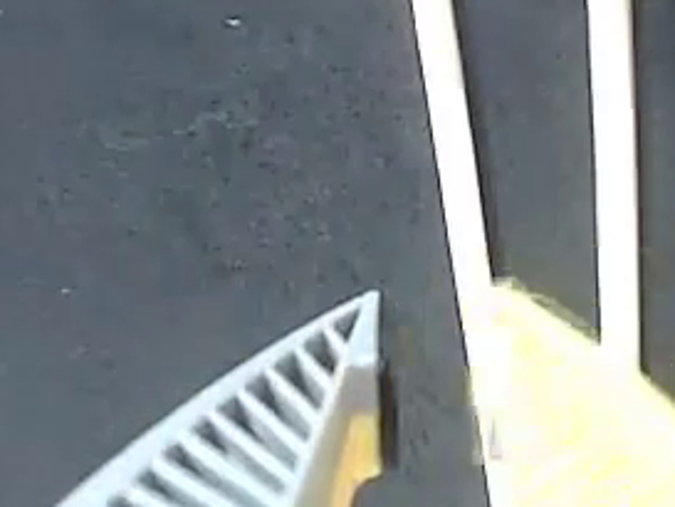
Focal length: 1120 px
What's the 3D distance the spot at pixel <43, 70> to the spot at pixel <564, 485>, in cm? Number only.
13.0

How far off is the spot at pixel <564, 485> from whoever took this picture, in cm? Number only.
9.9

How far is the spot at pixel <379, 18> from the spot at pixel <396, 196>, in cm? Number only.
2.9

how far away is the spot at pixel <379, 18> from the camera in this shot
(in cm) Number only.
17.3

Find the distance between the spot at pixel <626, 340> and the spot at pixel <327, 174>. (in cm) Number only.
5.5

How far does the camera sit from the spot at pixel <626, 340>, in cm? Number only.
17.5

